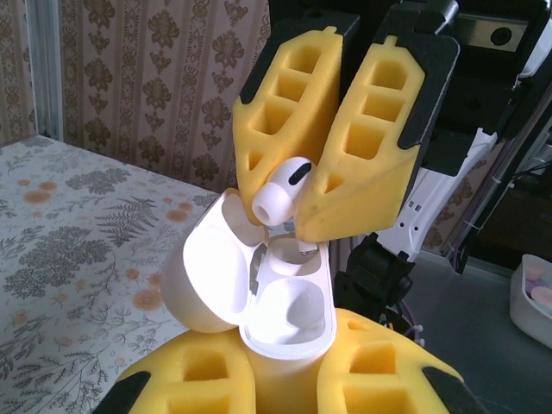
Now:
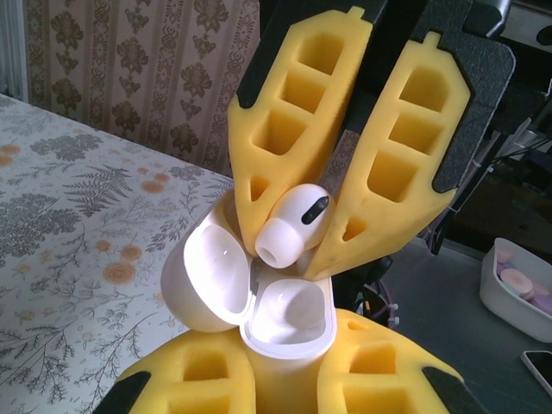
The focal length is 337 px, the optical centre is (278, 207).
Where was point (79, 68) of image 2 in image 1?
[109, 108]
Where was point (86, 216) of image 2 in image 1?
[116, 246]
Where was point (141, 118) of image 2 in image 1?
[165, 150]
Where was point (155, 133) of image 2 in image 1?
[178, 164]
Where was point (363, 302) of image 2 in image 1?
[387, 323]
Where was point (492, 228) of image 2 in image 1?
[519, 244]
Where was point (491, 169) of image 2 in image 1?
[511, 185]
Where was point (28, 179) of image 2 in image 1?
[64, 213]
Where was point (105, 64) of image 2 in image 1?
[132, 102]
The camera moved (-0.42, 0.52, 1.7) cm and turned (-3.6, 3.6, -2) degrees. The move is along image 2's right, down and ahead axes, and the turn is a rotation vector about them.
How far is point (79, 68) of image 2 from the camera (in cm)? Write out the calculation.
Same point in image 1: (109, 108)
Lens distortion: small
With the camera's turn undone = (109, 108) rotated by (3.6, -3.6, 2) degrees = (82, 74)
Parallax in y = 74 − 68 = 6 px, too small to triangulate
Estimated depth ≈ 72.6 cm
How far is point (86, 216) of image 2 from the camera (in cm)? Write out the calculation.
Same point in image 1: (116, 246)
Lens distortion: small
With the camera's turn undone = (116, 246) rotated by (3.6, -3.6, 2) degrees = (89, 219)
Parallax in x = 89 − 86 = 3 px, too small to triangulate
Estimated depth ≈ 50.2 cm
